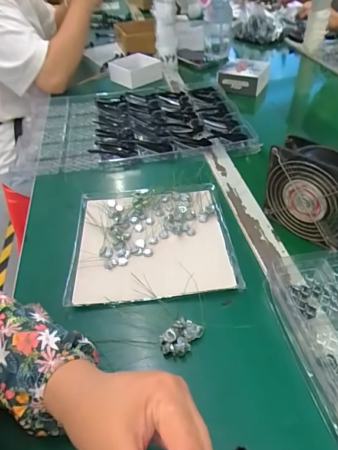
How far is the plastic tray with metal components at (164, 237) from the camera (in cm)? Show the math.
Opposite edges: (62, 302), (245, 283)
Actual size ≈ 24.5 cm
Apparent size = √((245 - 62)² + (302 - 283)²) = 184 px
Focal length ≈ 340 px
Distance from the camera = focal length · actual size / apparent size = 340 · 24.5 / 184 = 45.3 cm
